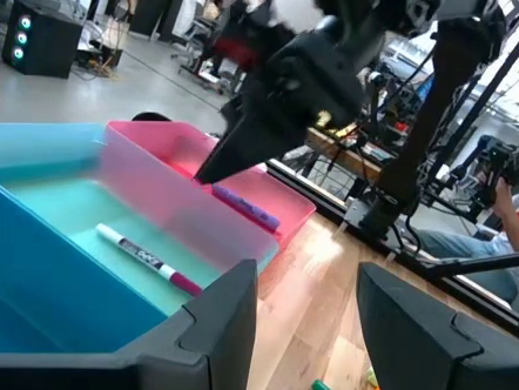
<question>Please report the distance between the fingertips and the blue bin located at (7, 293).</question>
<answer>Roughly 0.251 meters.</answer>
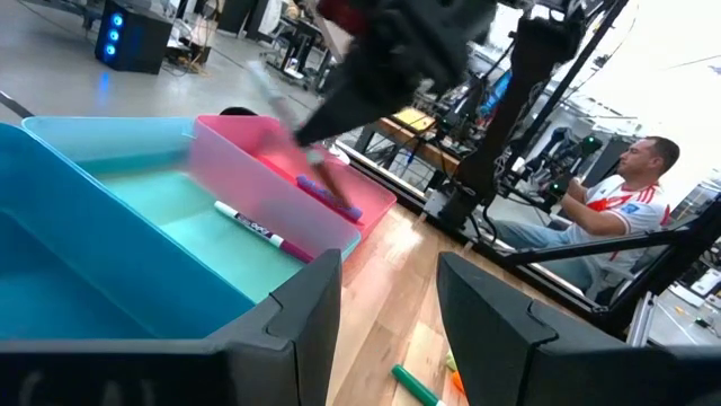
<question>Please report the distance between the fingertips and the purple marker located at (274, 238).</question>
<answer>Roughly 0.318 meters.</answer>
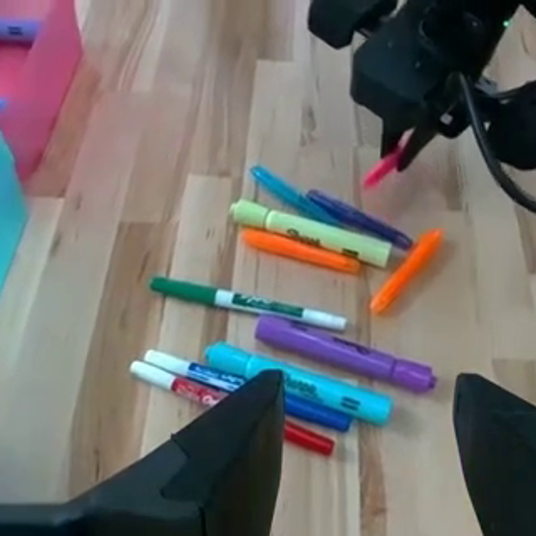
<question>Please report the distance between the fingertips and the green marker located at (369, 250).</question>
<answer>Roughly 0.289 meters.</answer>
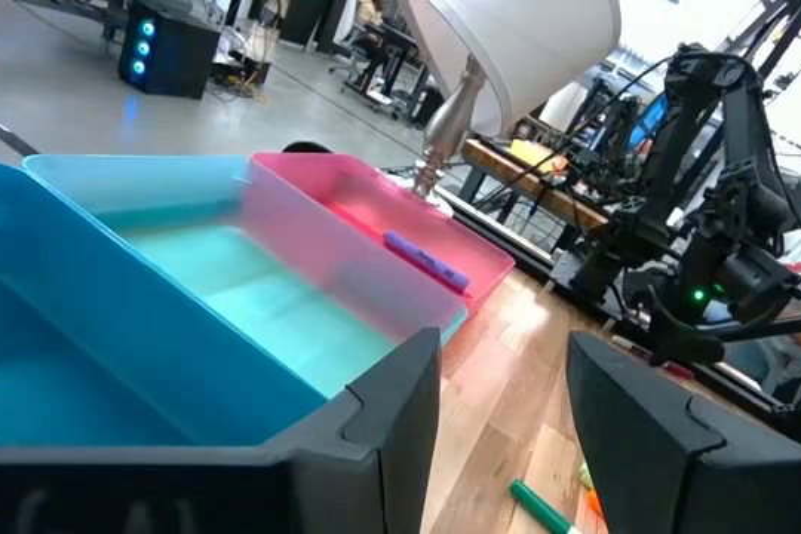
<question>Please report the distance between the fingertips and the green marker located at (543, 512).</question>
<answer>Roughly 0.258 meters.</answer>
